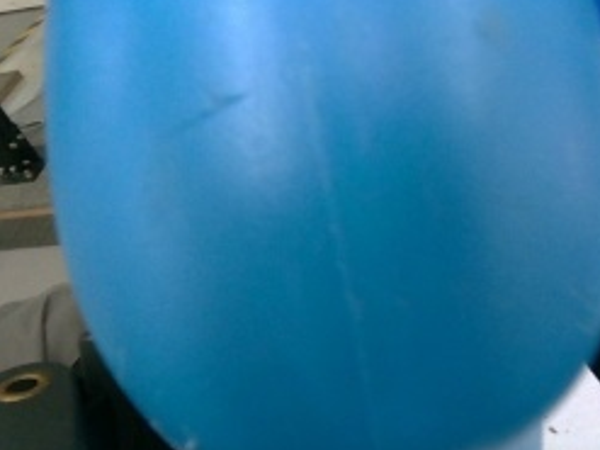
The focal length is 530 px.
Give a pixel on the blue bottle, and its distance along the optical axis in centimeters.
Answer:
(331, 205), 4.5 centimeters

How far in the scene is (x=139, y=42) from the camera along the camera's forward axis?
1.80 inches

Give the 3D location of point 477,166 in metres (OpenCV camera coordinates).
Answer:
(0.015, -0.005, 0.044)

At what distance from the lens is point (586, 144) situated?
46 mm

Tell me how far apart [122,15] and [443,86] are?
2.8cm

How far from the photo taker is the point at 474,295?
0.154ft

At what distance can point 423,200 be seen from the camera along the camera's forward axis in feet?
0.15

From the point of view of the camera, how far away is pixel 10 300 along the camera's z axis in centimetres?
126.2

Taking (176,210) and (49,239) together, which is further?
(49,239)

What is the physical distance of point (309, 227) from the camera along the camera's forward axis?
46 mm

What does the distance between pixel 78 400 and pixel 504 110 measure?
5.8 centimetres

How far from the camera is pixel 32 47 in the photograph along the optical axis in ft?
7.61

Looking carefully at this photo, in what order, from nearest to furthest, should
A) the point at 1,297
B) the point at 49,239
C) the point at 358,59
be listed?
the point at 358,59
the point at 1,297
the point at 49,239

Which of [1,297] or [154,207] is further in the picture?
[1,297]

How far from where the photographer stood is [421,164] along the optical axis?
0.145ft

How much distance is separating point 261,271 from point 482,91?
0.080ft

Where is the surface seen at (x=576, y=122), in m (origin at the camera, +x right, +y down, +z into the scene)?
(0.025, -0.009, 0.046)

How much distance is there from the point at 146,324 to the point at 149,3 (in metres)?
0.03
